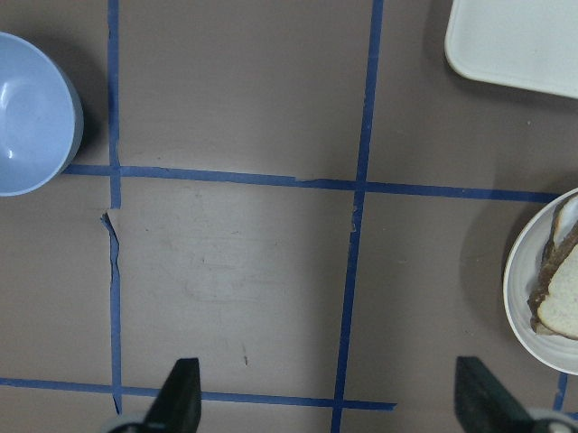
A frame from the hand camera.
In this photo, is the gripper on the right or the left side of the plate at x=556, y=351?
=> Left
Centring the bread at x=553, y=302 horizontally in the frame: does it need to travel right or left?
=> Left
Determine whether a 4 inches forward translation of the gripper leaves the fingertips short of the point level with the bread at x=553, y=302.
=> Yes
